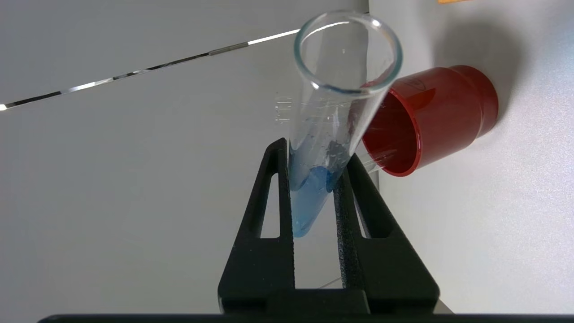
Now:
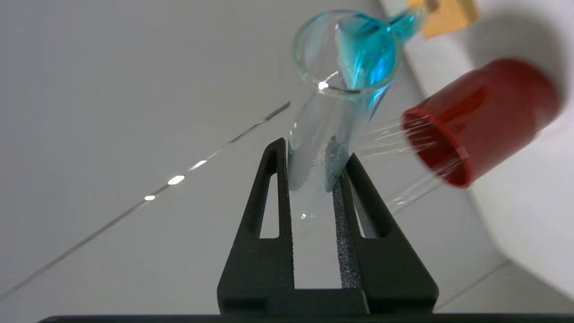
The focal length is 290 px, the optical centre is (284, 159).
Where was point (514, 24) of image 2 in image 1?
[488, 34]
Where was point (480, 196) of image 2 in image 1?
[387, 193]
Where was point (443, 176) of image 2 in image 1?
[378, 163]
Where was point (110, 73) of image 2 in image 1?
out of view
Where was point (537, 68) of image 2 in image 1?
[490, 83]
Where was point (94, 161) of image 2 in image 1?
out of view
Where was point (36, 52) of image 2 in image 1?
out of view
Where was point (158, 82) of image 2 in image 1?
out of view
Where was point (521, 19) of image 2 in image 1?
[495, 31]
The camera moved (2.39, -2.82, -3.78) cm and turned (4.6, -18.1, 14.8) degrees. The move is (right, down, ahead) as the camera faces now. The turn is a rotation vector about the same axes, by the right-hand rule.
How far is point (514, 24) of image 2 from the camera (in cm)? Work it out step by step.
In image 1: (488, 34)
Lens distortion: small
Corrected for the turn = (488, 34) rotated by (-4.6, 18.1, -14.8) degrees = (600, -48)
Disparity in x = 600 - 514 = 86 px
Pixels from centre = 600 - 284 = 316 px
Depth = (focal length * move right - pixels from centre * move ahead) / disparity = (290 * 2.39 - 316 * (-3.78)) / 86 = (693.1 - (-1194.48)) / 86 = 1887.58 / 86 = 21.9 cm
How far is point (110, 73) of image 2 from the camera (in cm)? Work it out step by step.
In image 1: out of view, so can't triangulate
Depth: about 34.1 cm
